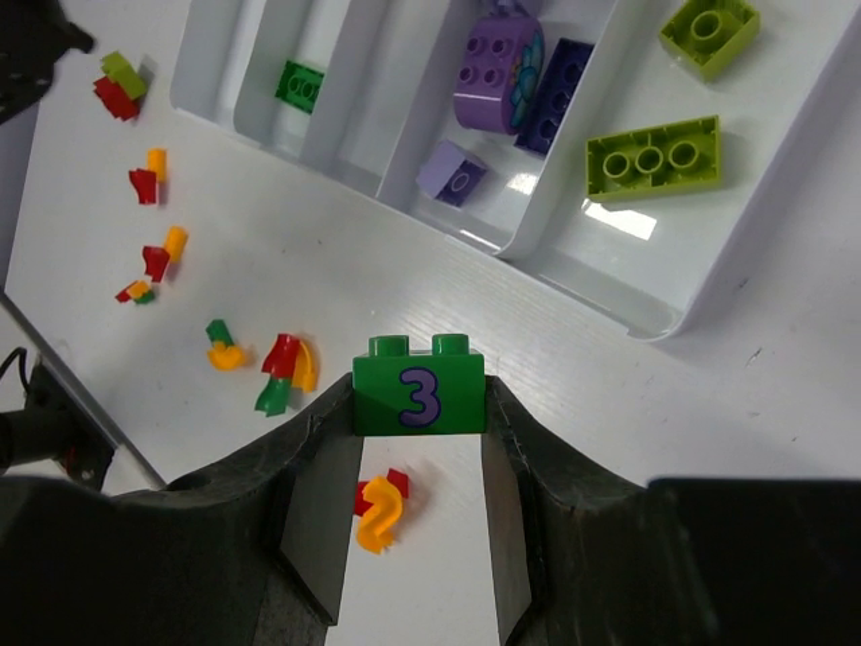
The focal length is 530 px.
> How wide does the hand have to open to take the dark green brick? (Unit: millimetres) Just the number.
21
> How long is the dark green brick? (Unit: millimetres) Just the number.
34
